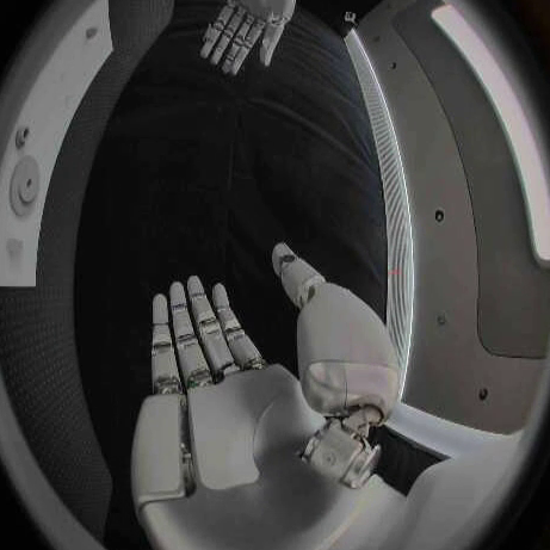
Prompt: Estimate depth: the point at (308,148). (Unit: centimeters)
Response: Approximately 76.4 centimeters.

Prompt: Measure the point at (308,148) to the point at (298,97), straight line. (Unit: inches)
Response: 13.4 inches or so.

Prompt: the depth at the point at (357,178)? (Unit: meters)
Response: The point at (357,178) sits about 0.972 meters away.

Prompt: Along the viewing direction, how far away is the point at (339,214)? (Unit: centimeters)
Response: About 84.4 centimeters.

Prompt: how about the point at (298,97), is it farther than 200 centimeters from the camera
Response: no

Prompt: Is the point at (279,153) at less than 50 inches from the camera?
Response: yes

